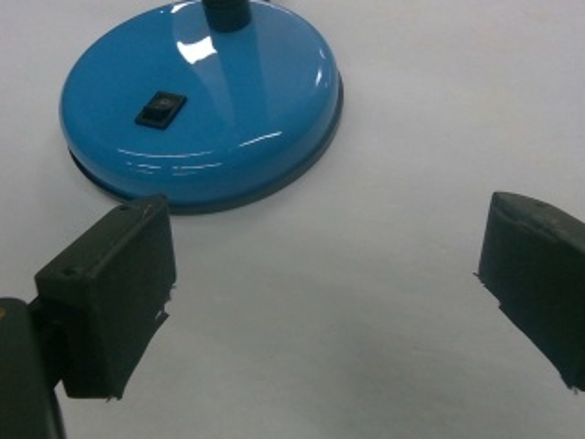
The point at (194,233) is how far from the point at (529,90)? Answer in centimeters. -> 18.8 cm.
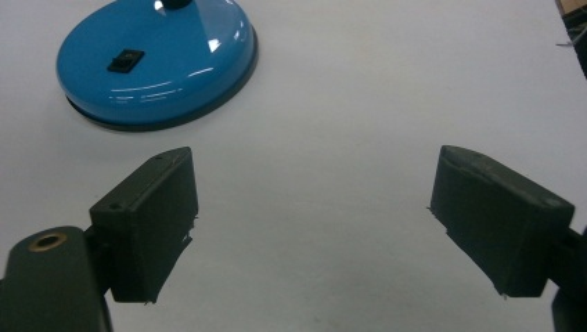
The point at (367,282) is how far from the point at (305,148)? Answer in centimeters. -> 8.1 cm.
